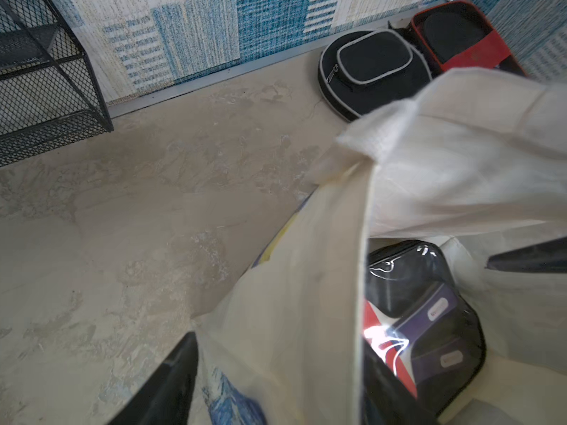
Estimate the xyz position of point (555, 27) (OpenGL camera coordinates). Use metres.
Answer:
(0.544, 0.348, -0.491)

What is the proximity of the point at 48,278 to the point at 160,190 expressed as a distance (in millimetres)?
172

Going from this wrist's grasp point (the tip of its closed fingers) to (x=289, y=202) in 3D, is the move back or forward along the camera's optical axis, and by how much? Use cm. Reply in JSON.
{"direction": "forward", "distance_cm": 26.8}

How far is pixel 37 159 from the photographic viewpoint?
334 mm

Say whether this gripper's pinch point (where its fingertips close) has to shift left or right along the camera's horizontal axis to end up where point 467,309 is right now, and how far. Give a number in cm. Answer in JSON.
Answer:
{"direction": "right", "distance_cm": 23.3}

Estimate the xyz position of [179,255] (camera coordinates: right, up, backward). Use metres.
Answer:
(-0.145, -0.055, -0.324)

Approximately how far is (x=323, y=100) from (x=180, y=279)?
0.36 meters

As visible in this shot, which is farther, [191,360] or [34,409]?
[34,409]

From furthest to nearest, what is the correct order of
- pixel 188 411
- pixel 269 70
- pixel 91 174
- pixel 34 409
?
1. pixel 269 70
2. pixel 91 174
3. pixel 34 409
4. pixel 188 411

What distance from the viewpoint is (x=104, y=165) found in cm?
34.4

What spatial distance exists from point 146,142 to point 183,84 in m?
0.13

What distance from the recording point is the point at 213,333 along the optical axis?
0.917 feet

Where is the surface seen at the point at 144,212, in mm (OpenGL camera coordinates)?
(-200, 1, -333)

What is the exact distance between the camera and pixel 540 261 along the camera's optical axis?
0.12 meters

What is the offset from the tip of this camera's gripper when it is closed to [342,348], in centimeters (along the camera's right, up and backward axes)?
(2.1, 1.1, 2.5)

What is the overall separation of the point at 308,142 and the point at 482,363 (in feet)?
1.15

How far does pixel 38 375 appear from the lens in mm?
270

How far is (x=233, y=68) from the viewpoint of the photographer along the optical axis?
439 millimetres

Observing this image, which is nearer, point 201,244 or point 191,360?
point 191,360

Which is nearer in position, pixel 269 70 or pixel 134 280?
pixel 134 280

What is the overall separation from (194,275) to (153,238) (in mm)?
77

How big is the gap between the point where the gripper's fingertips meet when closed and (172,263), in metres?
0.27

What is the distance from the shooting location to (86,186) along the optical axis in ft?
1.09

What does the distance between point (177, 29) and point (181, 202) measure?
0.25 metres

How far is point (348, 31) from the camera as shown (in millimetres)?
513

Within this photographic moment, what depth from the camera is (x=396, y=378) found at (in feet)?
0.24

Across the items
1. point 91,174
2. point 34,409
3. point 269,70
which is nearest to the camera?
point 34,409
